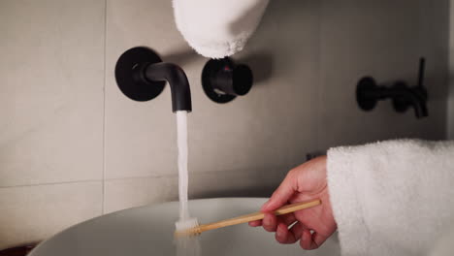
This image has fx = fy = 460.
Please report the distance between the lens and the round black wall plate at [130, 78]. No need to be exact. -> 606 millimetres
How far would I have to move to get from the wooden toothbrush at [246, 218] to the round black wall plate at [130, 78] in a straight line? No need to be exact. -> 241 millimetres
For this image, determine the depth of the black wall-mounted faucet at [151, 78]. No need to be exact. -> 579 millimetres
How far does the camera sit from the wooden toothbrush at [246, 218]? No need to be exact. -> 515 millimetres
